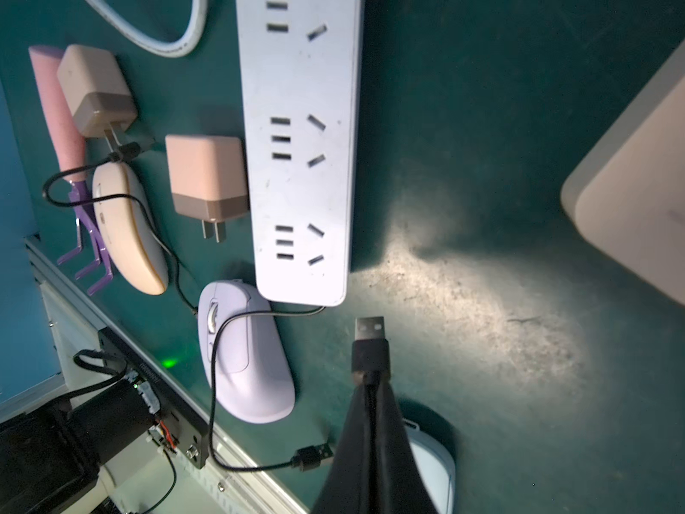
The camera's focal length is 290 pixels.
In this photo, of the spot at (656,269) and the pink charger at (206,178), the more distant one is the pink charger at (206,178).
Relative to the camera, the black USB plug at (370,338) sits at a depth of 10.2 centimeters.
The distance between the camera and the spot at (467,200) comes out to 11.9 centimeters.
